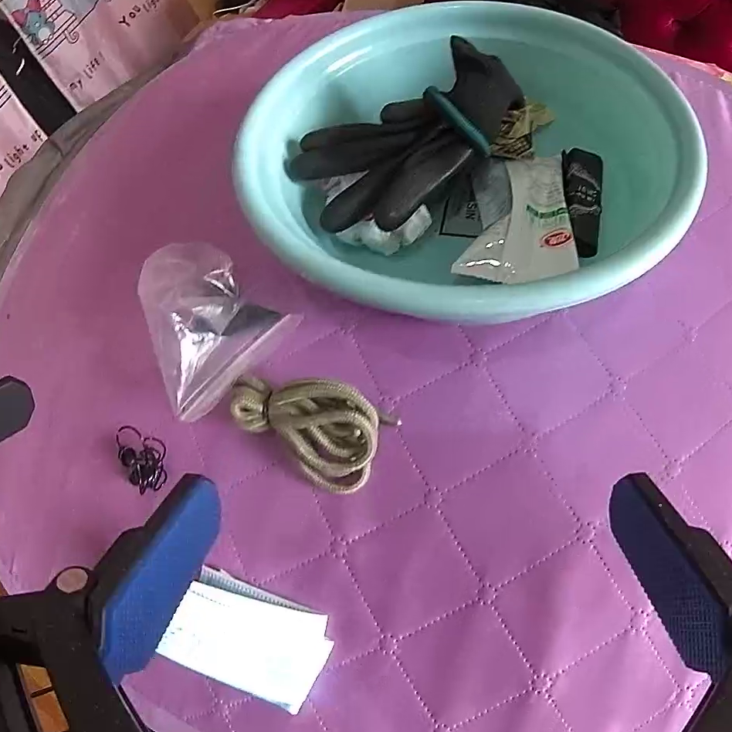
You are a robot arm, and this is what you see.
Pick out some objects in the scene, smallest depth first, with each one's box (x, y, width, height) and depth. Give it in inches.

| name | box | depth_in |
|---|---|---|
| white folded paper | [157, 568, 177, 146] | 7.7 |
| coiled beige rope | [230, 375, 170, 118] | 9.6 |
| black glove | [287, 36, 237, 196] | 10.3 |
| clear plastic bag | [138, 243, 162, 179] | 10.3 |
| white plastic packet | [451, 157, 128, 127] | 10.5 |
| turquoise plastic basin | [233, 2, 474, 322] | 11.0 |
| white plastic packet | [322, 172, 110, 84] | 11.4 |

